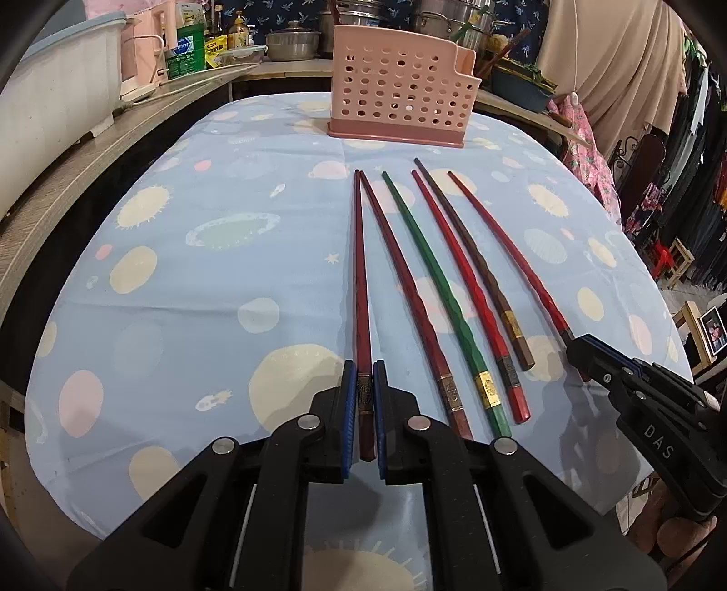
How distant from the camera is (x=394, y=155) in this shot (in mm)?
281

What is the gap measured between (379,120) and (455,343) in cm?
27.8

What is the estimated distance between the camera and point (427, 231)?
207mm

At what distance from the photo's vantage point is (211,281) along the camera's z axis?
0.16 meters

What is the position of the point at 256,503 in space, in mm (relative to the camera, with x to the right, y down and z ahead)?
(-23, 45, 44)

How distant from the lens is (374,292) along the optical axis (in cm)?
16.8

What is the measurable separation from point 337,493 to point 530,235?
25.2 centimetres

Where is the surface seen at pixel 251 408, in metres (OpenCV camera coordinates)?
(-0.055, 0.055, 0.119)

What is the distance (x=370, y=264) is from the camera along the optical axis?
0.593ft

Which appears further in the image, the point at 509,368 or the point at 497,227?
the point at 497,227

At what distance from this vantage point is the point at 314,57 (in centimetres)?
70.2

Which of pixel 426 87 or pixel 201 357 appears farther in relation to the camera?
pixel 426 87

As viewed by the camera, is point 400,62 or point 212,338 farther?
point 400,62

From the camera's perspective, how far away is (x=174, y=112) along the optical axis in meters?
0.26

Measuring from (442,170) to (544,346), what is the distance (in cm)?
20.9

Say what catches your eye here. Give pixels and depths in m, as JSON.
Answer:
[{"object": "dark red chopstick", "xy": [360, 291], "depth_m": 0.163}, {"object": "tablecloth", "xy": [182, 282], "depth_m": 0.157}]

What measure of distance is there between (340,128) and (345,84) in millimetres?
60

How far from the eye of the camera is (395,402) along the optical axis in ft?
0.30
